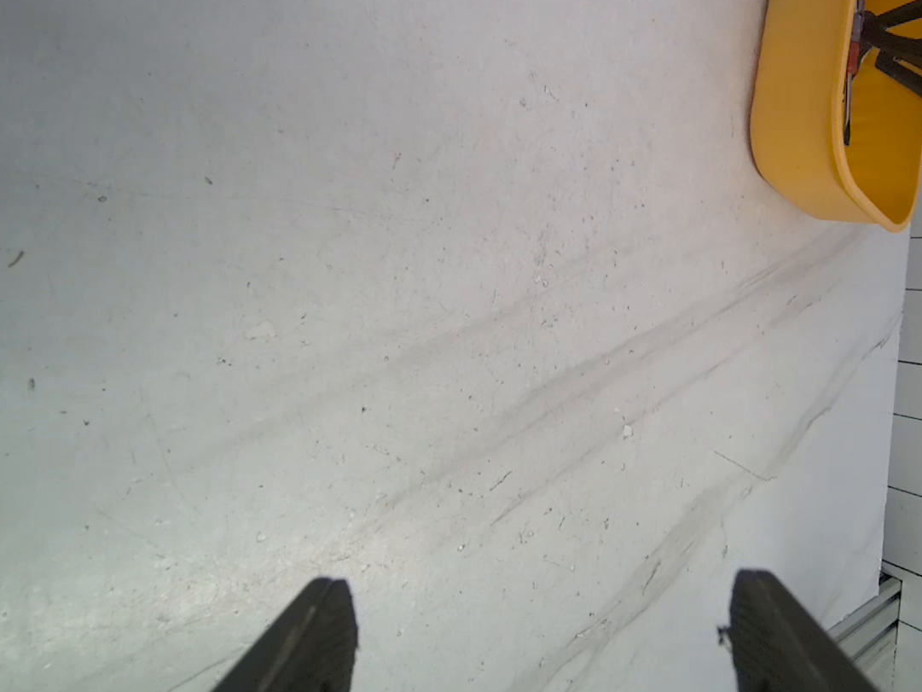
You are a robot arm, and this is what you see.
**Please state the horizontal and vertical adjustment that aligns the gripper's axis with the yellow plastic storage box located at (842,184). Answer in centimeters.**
It's 19.6 cm to the right and 2.8 cm down in the gripper's frame.

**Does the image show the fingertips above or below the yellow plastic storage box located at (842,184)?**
In the image, the fingertips are below the yellow plastic storage box located at (842,184).

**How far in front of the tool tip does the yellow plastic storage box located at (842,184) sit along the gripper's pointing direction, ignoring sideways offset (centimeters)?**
Around 27.3 cm to go.

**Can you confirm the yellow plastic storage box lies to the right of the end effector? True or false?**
true

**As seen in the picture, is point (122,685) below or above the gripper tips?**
In the picture, point (122,685) is below the gripper tips.

